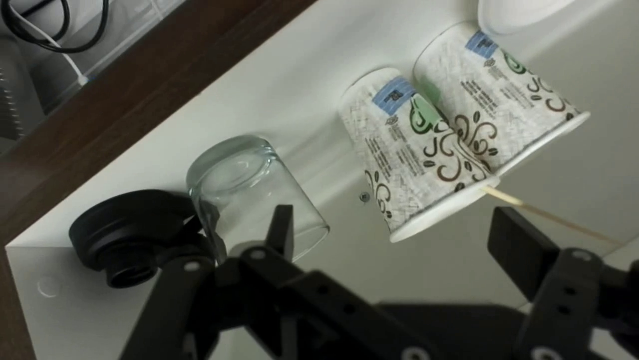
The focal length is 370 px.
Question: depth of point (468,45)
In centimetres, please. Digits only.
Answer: 27.8

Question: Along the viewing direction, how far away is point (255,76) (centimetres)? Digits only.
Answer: 21.0

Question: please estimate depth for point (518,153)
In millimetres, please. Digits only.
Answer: 249

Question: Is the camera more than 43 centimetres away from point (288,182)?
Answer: No

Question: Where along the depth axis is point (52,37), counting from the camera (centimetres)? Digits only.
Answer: 66.0

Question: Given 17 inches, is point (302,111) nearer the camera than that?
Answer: Yes

